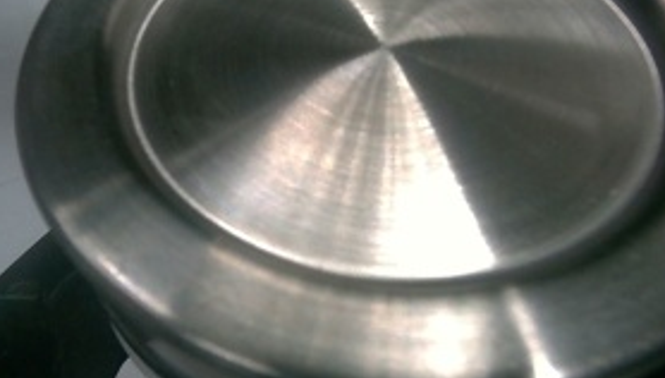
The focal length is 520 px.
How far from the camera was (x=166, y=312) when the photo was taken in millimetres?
54

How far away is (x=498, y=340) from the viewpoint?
0.057m

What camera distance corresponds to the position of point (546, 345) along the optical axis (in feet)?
0.187

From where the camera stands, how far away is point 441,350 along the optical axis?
0.182 ft

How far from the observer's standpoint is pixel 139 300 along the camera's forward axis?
2.14 inches

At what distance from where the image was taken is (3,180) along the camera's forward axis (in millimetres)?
233

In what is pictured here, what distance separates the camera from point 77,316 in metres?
0.072

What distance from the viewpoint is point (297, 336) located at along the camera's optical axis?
55mm

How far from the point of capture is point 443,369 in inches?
2.14

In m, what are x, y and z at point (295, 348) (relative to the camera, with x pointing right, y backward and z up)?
(-0.004, -0.054, -0.017)
